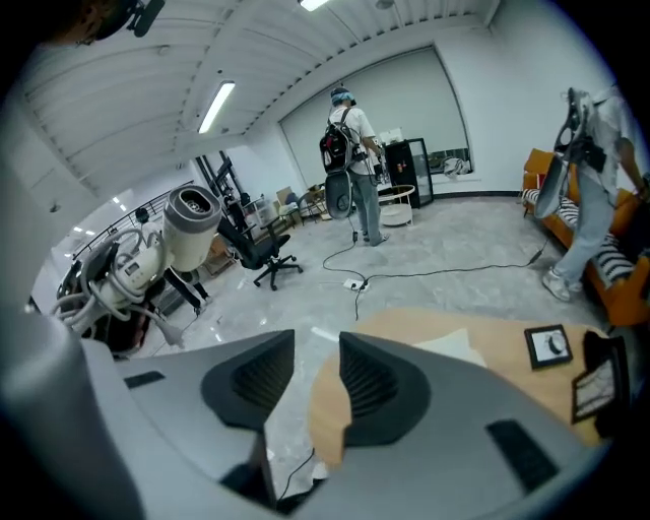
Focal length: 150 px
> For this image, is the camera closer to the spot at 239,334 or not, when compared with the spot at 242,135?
Yes
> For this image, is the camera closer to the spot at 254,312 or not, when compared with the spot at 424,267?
No
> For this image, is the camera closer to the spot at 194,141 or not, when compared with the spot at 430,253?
No
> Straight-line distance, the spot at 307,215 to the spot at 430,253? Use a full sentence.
The actual distance between the spot at 307,215 and the spot at 430,253 is close to 10.3 feet.
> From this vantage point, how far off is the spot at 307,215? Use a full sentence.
The z-distance from the camera to the spot at 307,215 is 12.7 feet.
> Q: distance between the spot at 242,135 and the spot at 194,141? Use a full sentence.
The spot at 194,141 lies at a distance from the spot at 242,135 of about 4.7 feet.
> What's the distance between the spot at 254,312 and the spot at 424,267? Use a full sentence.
The straight-line distance between the spot at 254,312 and the spot at 424,267 is 5.3 feet.
